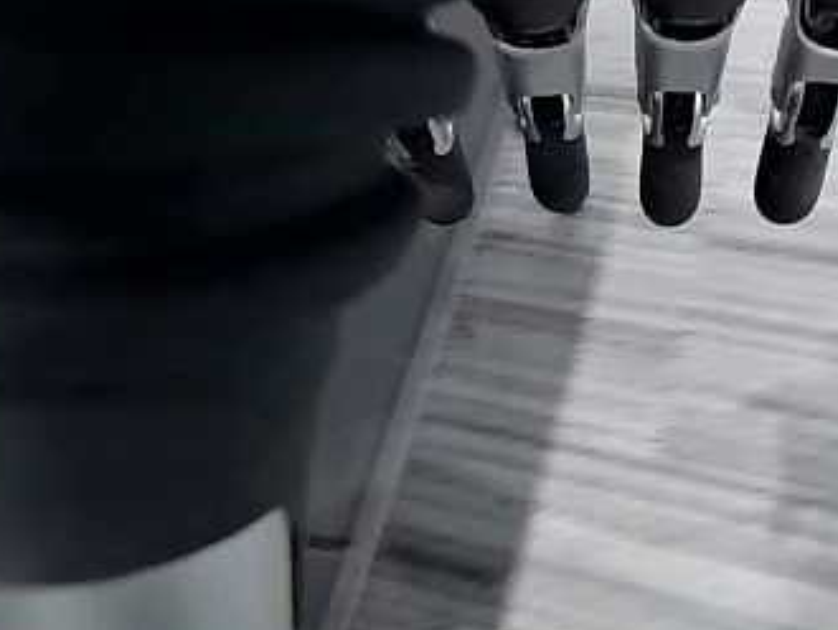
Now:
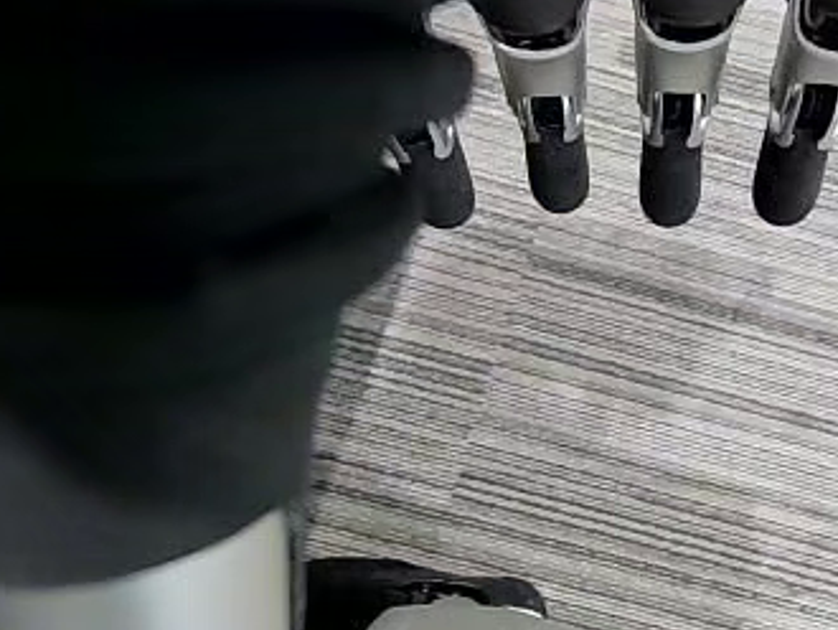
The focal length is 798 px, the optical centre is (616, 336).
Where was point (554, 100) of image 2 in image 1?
on the gripper
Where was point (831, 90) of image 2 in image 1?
on the gripper
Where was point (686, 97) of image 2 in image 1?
on the gripper
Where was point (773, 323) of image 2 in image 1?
out of view
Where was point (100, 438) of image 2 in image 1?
on the gripper
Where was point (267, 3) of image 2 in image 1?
on the gripper
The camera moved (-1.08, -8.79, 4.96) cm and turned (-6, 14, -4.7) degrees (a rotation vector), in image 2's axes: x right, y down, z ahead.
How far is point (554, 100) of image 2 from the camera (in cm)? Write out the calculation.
Same point in image 1: it moves with the camera, so can't triangulate
Depth ≈ 16.0 cm
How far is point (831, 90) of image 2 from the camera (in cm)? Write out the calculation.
Same point in image 1: it moves with the camera, so can't triangulate
Depth ≈ 14.4 cm
